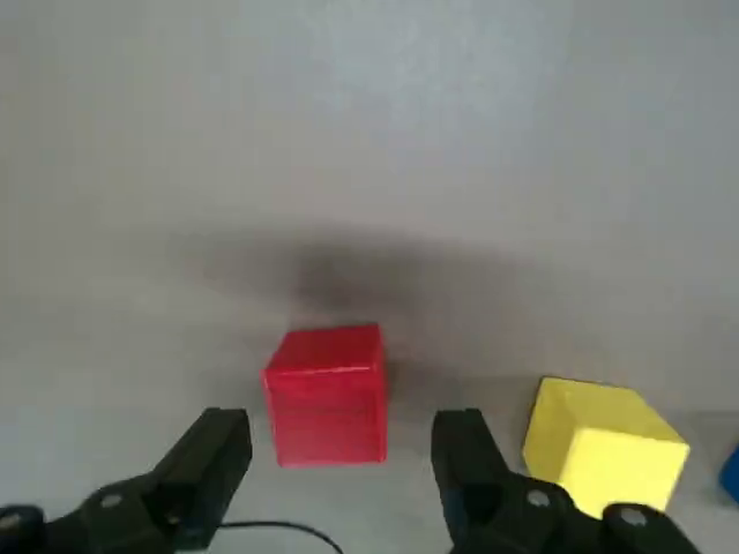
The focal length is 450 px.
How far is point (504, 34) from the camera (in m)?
0.193
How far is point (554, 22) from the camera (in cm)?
19.1
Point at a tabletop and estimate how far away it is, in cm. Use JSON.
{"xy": [348, 150], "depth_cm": 20.9}
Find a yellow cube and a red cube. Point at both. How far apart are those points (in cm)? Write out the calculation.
Yellow cube: pixel (607, 447), depth ≈ 18.8 cm
Red cube: pixel (328, 403), depth ≈ 18.6 cm
Offset in the image plane ≈ 12.0 cm
Depth offset = 18.8 − 18.6 = 0.2 cm
Straight-line distance = √(offset in the image plane² + depth offset²) = √(12.0² + 0.2²) = 12.0 cm
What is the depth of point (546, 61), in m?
0.196
